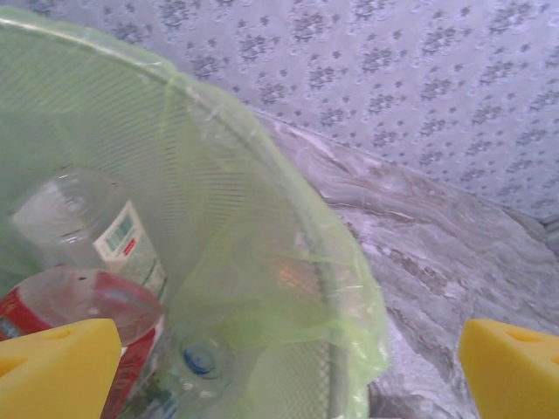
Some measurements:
The surface at (449, 378) or the red-labelled bottle seen at (87, 305), which one's closer? Return JSON.
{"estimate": "red-labelled bottle seen at (87, 305)"}

The surface at (492, 87) or the surface at (488, 324), which one's closer? Return JSON.
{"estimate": "surface at (488, 324)"}

The surface at (427, 243) or the surface at (109, 30), which one's closer? Return JSON.
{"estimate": "surface at (109, 30)"}

The surface at (64, 267) or the surface at (415, 243), which one's closer? Return JSON.
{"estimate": "surface at (64, 267)"}

What's the straight distance from the surface at (492, 87) over to the surface at (449, 378) (meters)? A rough figure will do. Return JSON.
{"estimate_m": 0.45}

